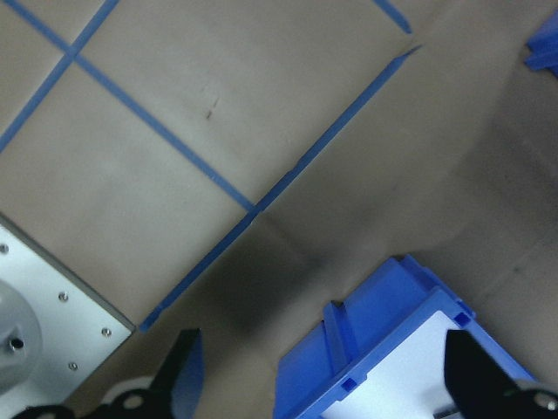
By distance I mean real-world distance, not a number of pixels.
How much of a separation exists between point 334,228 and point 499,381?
0.28 m

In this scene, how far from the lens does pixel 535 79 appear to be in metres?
0.35

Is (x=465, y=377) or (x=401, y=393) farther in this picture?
(x=401, y=393)

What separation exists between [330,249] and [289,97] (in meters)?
0.15

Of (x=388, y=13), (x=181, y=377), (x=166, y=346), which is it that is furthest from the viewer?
(x=166, y=346)

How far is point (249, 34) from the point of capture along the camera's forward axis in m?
0.35

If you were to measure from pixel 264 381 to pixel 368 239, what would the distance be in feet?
0.59

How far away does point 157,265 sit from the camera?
396mm

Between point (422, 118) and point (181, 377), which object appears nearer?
point (181, 377)

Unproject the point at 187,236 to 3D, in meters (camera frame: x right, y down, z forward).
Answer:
(-0.091, 0.025, 0.389)

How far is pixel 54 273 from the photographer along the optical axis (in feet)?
1.30

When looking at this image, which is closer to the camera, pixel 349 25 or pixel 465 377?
pixel 465 377

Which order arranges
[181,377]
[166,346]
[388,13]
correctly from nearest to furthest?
[181,377], [388,13], [166,346]

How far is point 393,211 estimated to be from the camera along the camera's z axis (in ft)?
1.24

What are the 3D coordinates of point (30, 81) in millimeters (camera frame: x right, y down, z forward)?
(-228, -116, 363)

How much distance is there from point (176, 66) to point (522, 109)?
1.009 feet

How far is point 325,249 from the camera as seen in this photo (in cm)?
38.6

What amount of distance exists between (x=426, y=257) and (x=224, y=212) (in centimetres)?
19.7

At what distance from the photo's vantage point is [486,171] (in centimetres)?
36.7

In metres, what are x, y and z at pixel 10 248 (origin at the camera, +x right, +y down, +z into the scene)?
(-0.264, 0.037, 0.390)

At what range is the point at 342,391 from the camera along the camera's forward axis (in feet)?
0.95

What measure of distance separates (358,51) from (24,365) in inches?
17.90

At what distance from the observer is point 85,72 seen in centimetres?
36.0
